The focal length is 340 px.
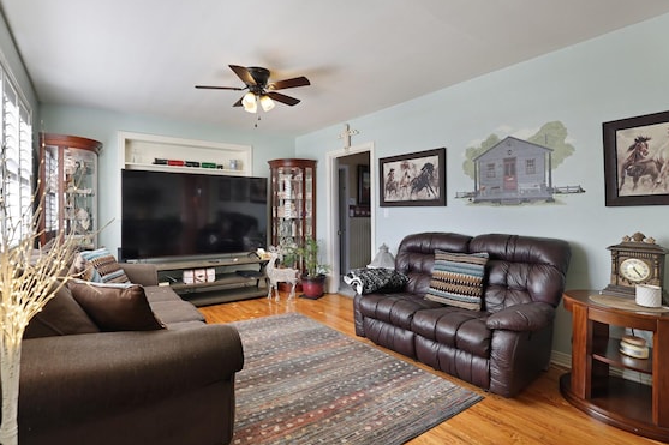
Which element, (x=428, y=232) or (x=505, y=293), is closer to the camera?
(x=505, y=293)

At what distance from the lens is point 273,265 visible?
475 cm

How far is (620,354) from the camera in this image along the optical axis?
2217 millimetres

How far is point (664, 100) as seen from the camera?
7.90ft

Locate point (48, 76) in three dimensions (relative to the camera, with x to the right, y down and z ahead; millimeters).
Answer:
(-2685, -1374, 3075)

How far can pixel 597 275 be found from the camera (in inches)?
106

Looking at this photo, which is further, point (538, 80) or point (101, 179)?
point (101, 179)

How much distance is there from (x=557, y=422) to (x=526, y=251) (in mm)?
1220

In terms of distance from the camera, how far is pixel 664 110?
2402 millimetres

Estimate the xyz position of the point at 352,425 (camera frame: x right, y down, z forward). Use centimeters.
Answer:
(10, 114, 194)

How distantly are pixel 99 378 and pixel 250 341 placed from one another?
199 cm

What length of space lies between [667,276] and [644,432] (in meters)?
1.05

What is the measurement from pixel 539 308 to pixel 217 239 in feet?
12.8

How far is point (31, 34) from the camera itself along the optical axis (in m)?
2.36

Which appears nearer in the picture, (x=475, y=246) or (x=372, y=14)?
(x=372, y=14)

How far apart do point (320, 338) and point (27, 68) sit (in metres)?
3.60

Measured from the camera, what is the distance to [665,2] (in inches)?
89.2

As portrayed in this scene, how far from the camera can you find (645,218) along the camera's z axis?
2.48 meters

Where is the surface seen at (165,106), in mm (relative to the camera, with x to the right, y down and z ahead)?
(-2049, -1404, 4028)

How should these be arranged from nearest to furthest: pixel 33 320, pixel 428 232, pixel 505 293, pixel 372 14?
pixel 33 320
pixel 372 14
pixel 505 293
pixel 428 232

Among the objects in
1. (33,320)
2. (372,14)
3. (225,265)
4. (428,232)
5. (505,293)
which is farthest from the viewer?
(225,265)

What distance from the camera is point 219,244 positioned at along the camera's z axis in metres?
4.80

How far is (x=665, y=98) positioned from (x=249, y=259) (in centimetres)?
445
